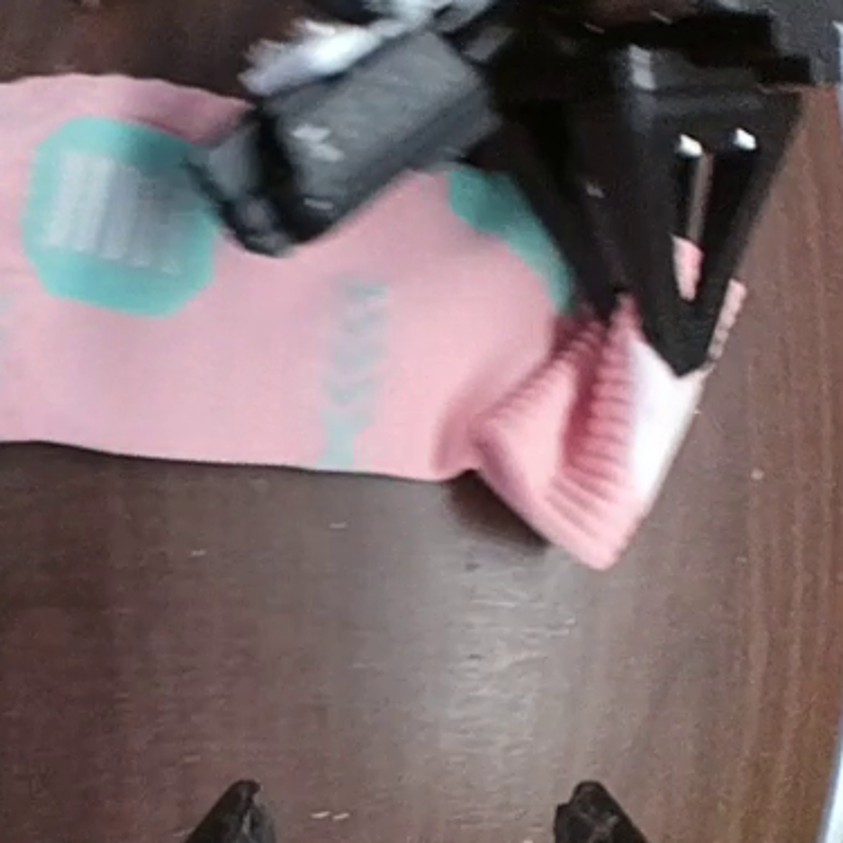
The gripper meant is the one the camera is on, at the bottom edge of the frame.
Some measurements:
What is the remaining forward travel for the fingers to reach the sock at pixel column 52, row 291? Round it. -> 0.10 metres
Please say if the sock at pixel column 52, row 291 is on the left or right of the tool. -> left
